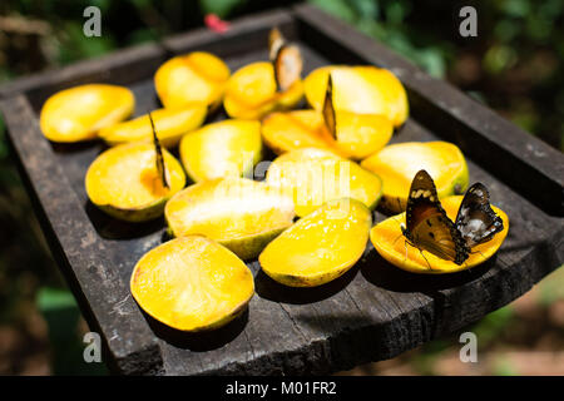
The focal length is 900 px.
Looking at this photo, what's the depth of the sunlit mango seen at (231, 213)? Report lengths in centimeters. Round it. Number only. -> 67
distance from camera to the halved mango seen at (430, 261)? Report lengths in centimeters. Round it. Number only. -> 62
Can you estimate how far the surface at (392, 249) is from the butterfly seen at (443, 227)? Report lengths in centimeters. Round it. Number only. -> 4
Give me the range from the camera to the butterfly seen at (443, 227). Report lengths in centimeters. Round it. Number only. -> 61
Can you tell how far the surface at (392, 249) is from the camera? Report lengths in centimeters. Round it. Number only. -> 63
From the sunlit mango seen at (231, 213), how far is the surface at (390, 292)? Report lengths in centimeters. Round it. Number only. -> 13
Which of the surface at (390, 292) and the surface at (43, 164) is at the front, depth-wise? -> surface at (390, 292)
